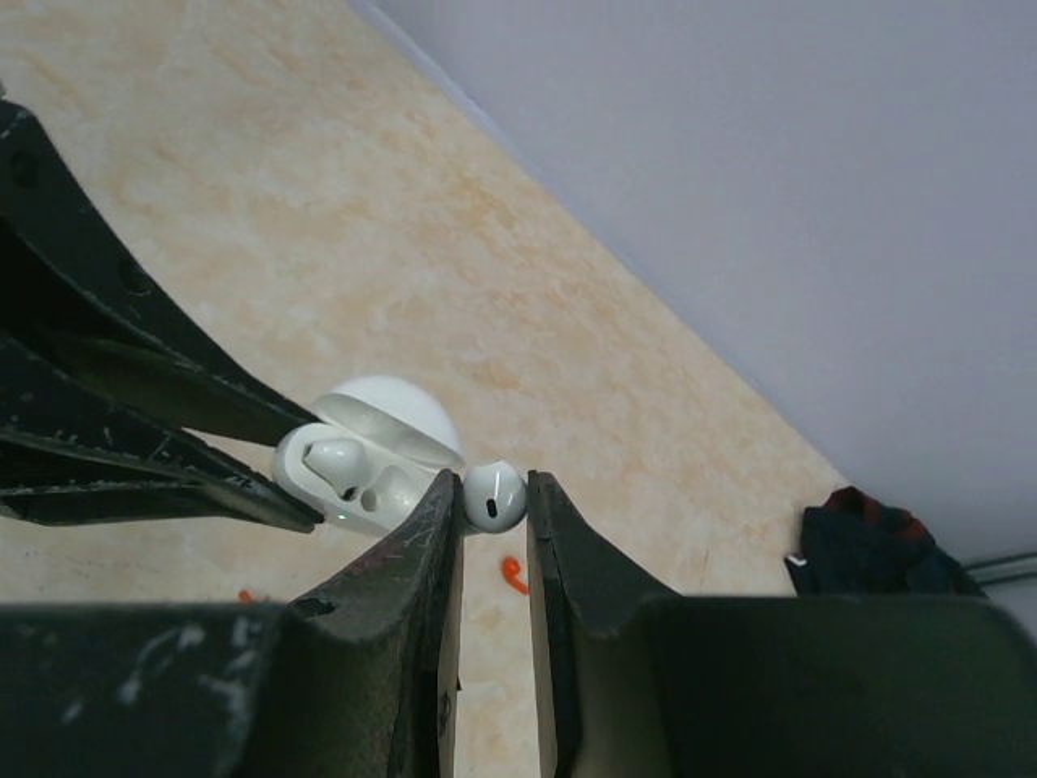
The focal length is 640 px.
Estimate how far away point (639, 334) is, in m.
0.691
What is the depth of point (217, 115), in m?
0.544
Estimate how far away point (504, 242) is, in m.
0.650
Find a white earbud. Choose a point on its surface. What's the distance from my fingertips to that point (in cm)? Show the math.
Where the fingertips would meet: at (502, 480), depth ≈ 14.9 cm
White earbud: at (495, 487), depth ≈ 14.0 cm
Ahead = object depth - fingertip depth = 14.0 - 14.9 = -0.9 cm
Right of the fingertips ≈ -0.1 cm
Down from the fingertips ≈ 0.0 cm
Straight-line distance = √(ahead² + right² + down²) = √((-0.9)² + (-0.1)² + 0.0²) = 0.9 cm
